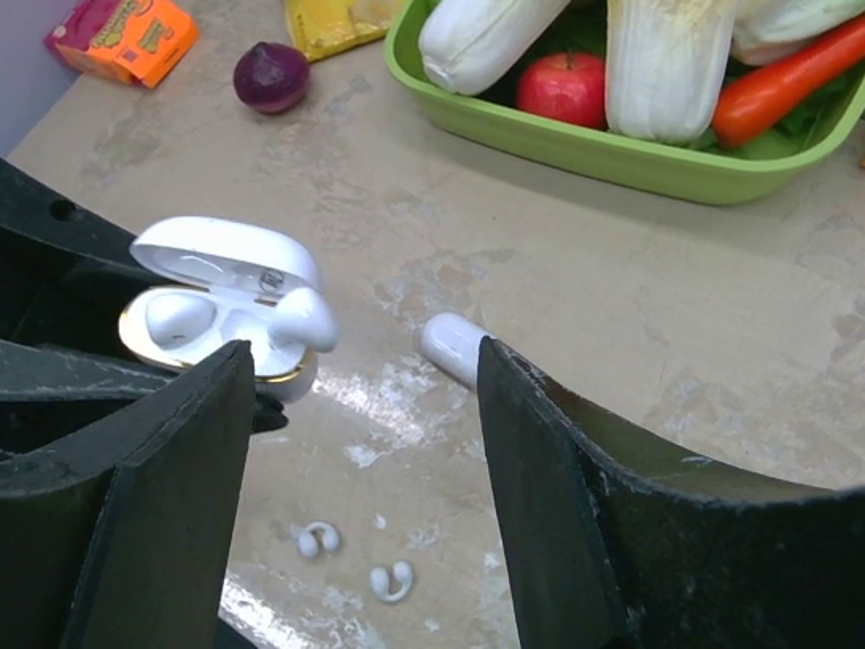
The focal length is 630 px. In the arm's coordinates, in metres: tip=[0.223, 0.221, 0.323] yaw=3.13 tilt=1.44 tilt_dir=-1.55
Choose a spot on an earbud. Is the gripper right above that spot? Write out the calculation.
Earbud: pixel (404, 570)
Spot straight below the gripper: (482, 551)
Error right in the image ≈ -0.051 m
Error up in the image ≈ -0.011 m
Image right, in the arm's axes = (cos(yaw), sin(yaw)) = (cos(3.13), sin(3.13)) = (-1.000, 0.012)
Image up, in the arm's axes = (-sin(yaw), cos(yaw)) = (-0.012, -1.000)
Move = error right × image right + error up × image up = -0.051 × (-1.000, 0.012) + (-0.011) × (-0.012, -1.000) = (0.051, 0.010) m
Goal = tip + move = (0.223, 0.221) + (0.051, 0.010) = (0.274, 0.231) m
Distance to move = √(0.051² + 0.010²) = 0.052 m
Lined up (within 0.02 m)? 0.052 ≥ 0.02, so no
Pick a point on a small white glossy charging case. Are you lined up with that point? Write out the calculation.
Small white glossy charging case: pixel (234, 271)
Spot straight below the gripper: (482, 551)
Error right in the image ≈ -0.034 m
Error up in the image ≈ 0.026 m
Image right, in the arm's axes = (cos(yaw), sin(yaw)) = (cos(3.13), sin(3.13)) = (-1.000, 0.012)
Image up, in the arm's axes = (-sin(yaw), cos(yaw)) = (-0.012, -1.000)
Move = error right × image right + error up × image up = -0.034 × (-1.000, 0.012) + 0.026 × (-0.012, -1.000) = (0.034, -0.026) m
Goal = tip + move = (0.223, 0.221) + (0.034, -0.026) = (0.257, 0.195) m
Distance to move = √(0.034² + (-0.026)²) = 0.043 m
Lined up (within 0.02 m)? 0.043 ≥ 0.02, so no
